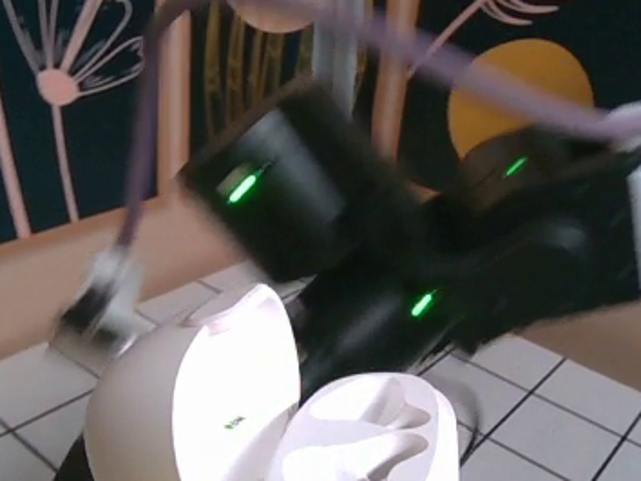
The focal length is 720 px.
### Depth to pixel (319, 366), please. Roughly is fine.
In camera coordinates, pixel (319, 366) has a depth of 28 centimeters.

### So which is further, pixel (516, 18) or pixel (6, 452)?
Of pixel (516, 18) and pixel (6, 452), the more remote from the camera is pixel (516, 18).

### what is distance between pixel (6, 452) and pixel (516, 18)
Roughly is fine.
A straight line from pixel (6, 452) to pixel (516, 18) would be 67 centimeters long.

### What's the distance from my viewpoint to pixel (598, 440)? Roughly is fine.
The camera depth at pixel (598, 440) is 66 centimeters.

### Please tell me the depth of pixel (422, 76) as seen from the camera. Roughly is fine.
Pixel (422, 76) sits 90 centimeters from the camera.

